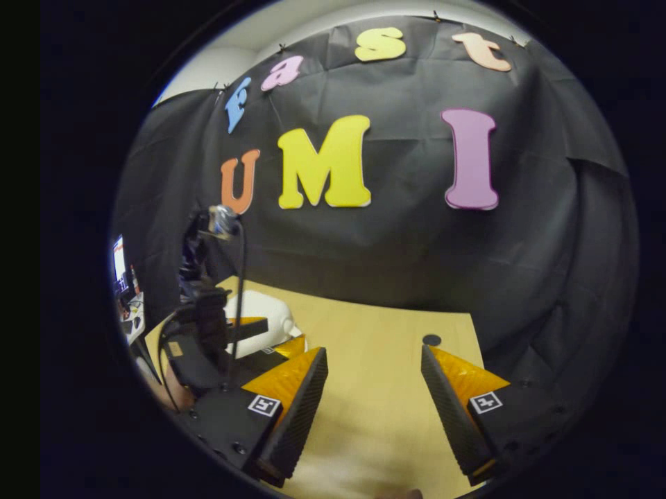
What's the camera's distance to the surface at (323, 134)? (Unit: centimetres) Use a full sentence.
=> Relative to the camera, the surface at (323, 134) sits at a depth of 66.0 centimetres.
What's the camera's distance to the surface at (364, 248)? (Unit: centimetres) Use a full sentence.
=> Relative to the camera, the surface at (364, 248) sits at a depth of 68.8 centimetres.
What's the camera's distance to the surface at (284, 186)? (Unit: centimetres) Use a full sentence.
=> Relative to the camera, the surface at (284, 186) sits at a depth of 79.3 centimetres.
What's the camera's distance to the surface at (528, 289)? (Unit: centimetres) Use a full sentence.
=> Relative to the camera, the surface at (528, 289) sits at a depth of 48.9 centimetres.
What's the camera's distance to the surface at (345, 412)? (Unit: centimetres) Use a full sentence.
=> Relative to the camera, the surface at (345, 412) sits at a depth of 33.2 centimetres.
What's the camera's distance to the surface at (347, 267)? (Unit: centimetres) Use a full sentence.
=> Relative to the camera, the surface at (347, 267) sits at a depth of 74.1 centimetres.
